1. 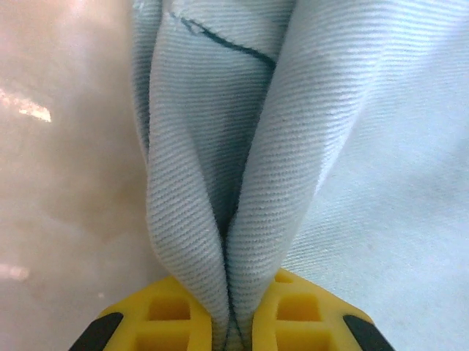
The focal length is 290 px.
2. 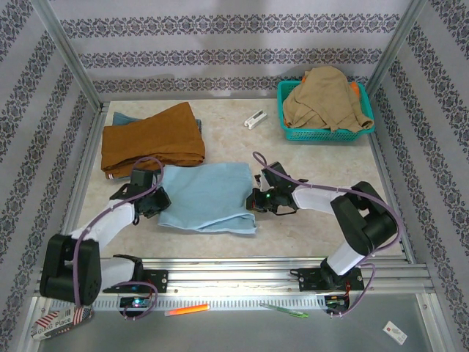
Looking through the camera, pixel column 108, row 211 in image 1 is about ten centimetres away.
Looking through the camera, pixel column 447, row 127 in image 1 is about twelve centimetres away.
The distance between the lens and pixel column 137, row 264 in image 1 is eleven centimetres.
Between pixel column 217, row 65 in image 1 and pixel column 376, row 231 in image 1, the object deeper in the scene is pixel column 376, row 231 in image 1.
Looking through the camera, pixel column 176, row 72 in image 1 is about eight centimetres away.
